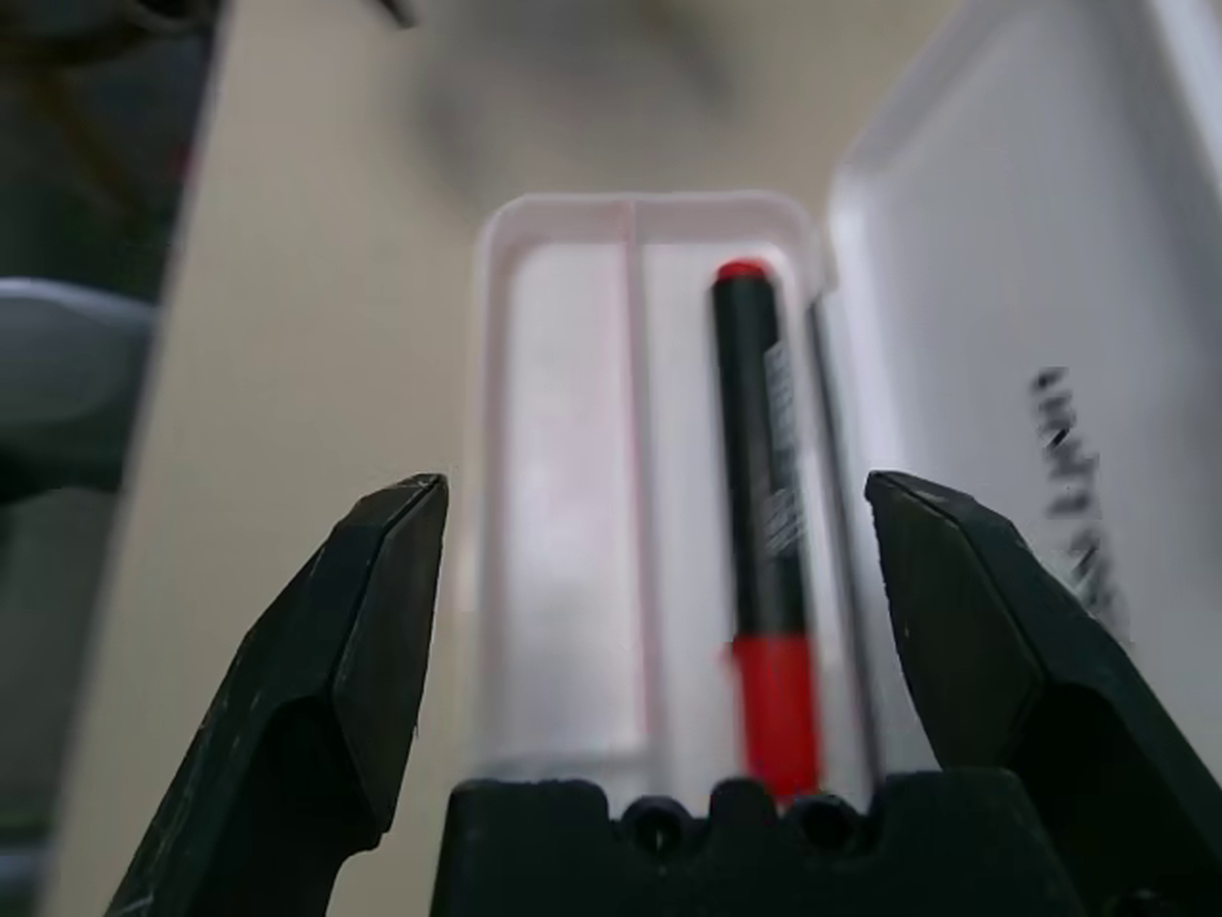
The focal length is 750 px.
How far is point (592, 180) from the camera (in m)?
0.209
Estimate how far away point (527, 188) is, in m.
0.207
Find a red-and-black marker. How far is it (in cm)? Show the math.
Location: (766, 480)
Edges: (741, 261), (783, 795)
Size in the image = √((783 − 741)² + (795 − 261)²) = 536 px
Actual size ≈ 12.1 cm
Depth = focal length × actual size ÷ size in the image = 750 × 12.1 ÷ 536 = 16.9 cm
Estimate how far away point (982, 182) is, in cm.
15.0
